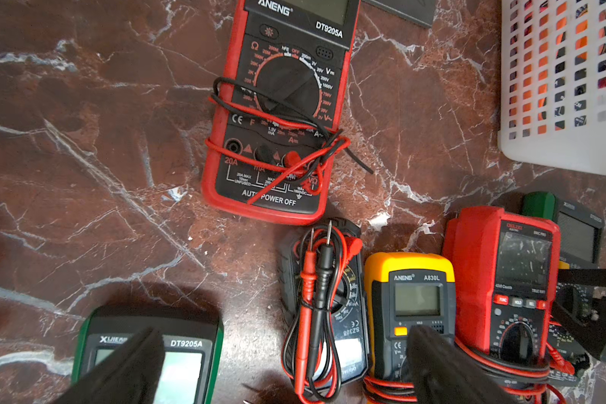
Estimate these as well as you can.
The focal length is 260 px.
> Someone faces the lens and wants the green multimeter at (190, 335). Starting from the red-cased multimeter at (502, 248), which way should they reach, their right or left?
right
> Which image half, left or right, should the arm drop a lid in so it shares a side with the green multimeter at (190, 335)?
left
